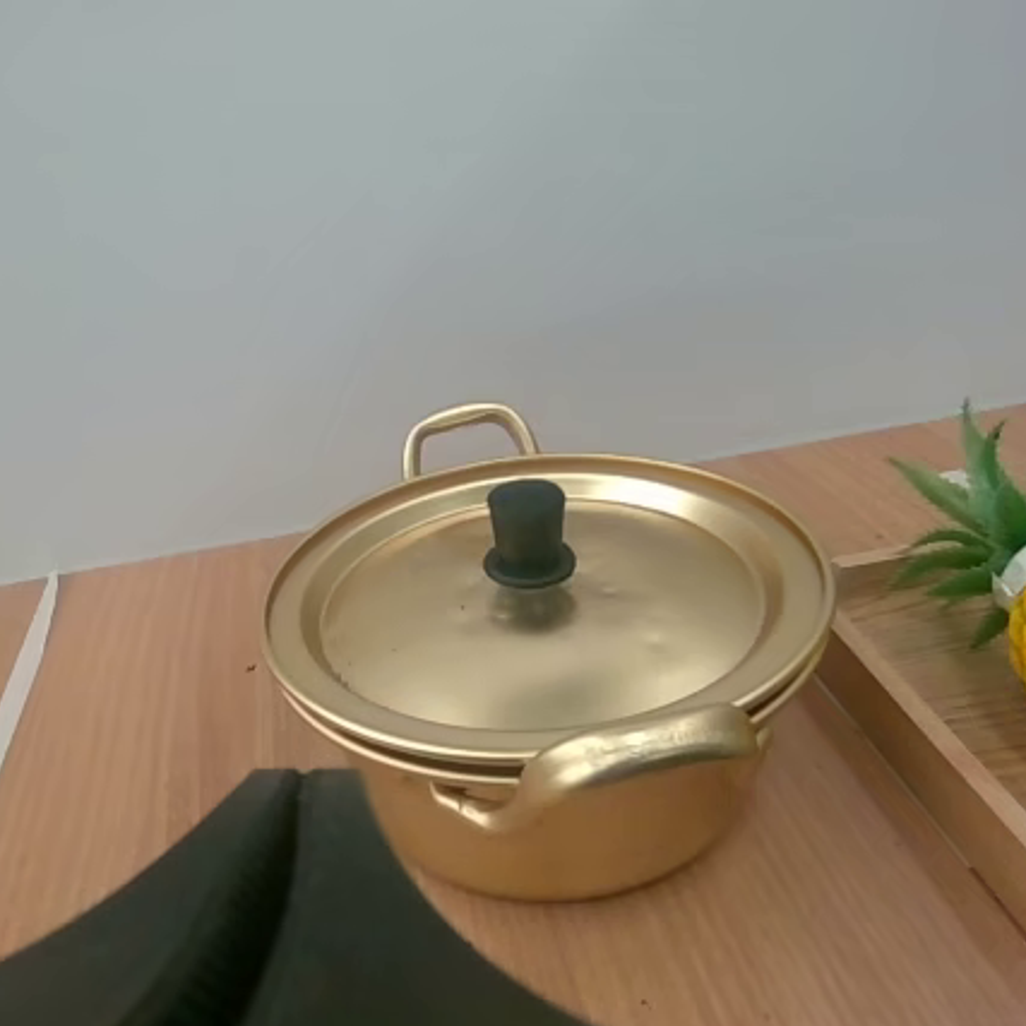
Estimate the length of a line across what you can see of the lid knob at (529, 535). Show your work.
Physical span ~ 3.2 cm
Edges: (529, 479), (529, 587)
Span in pixels = 587 - 479 = 108 px
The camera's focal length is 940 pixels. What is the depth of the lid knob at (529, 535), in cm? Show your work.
Distance from the camera = focal length * physical span / span in pixels = 940 * 3.2 / 108 = 27.9 cm
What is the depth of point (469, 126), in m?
0.408
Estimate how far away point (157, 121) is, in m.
0.392
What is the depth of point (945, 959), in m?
0.240
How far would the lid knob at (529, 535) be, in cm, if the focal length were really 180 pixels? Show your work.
Distance from the camera = focal length * physical span / span in pixels = 180 * 3.2 / 108 = 5.3 cm
